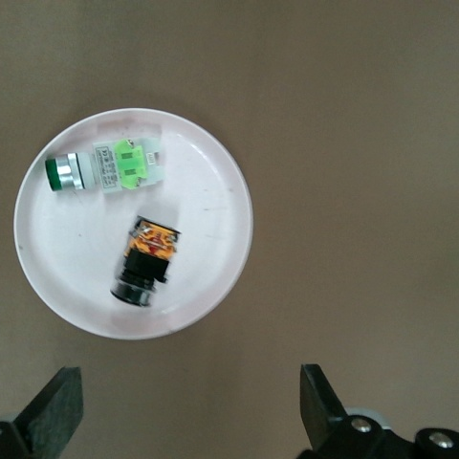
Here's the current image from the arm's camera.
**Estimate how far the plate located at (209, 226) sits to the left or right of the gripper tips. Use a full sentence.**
The TCP must translate sideways to align with the plate, by 0.4 cm right.

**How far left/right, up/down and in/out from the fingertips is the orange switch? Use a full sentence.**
Reaching the orange switch means the fingers travel 4.3 cm left, 3.0 cm up and 12.5 cm forward.

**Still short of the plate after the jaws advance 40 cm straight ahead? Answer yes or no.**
No

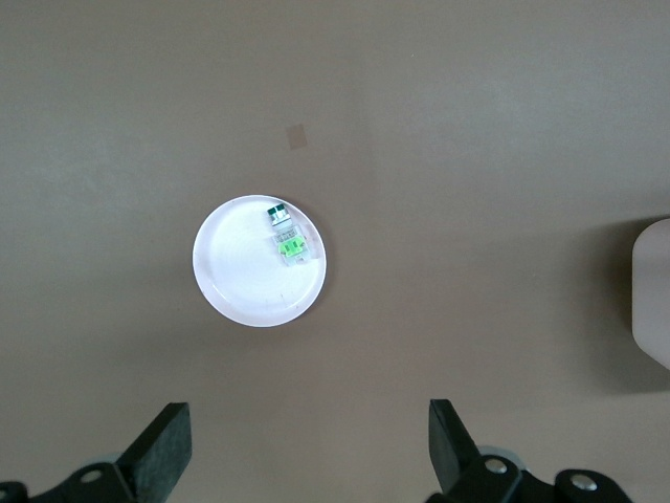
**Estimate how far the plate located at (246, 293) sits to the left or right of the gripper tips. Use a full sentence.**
The TCP must translate sideways to align with the plate located at (246, 293), by 12.2 cm left.

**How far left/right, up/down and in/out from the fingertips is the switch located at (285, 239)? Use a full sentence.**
Reaching the switch located at (285, 239) means the fingers travel 6.1 cm left, 5.1 cm up and 38.3 cm forward.

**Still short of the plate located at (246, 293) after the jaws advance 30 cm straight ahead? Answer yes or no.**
Yes

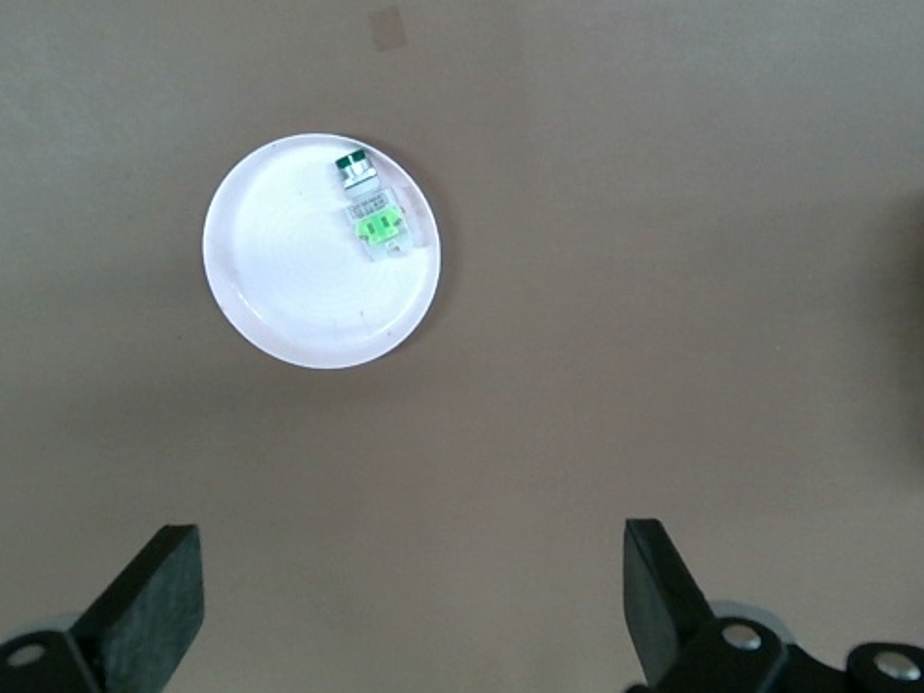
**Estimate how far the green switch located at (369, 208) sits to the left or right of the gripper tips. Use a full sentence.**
The TCP must translate sideways to align with the green switch located at (369, 208), by 6.0 cm left.

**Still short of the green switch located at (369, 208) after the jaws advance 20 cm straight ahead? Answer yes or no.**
Yes

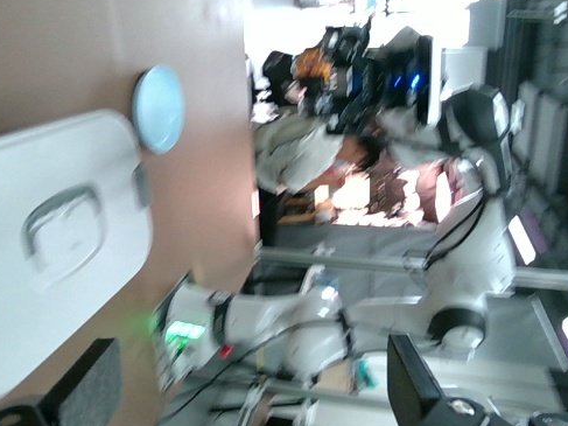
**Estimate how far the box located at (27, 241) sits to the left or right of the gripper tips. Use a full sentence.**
The TCP must translate sideways to align with the box located at (27, 241), by 25.3 cm left.

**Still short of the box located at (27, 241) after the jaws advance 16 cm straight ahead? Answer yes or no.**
Yes

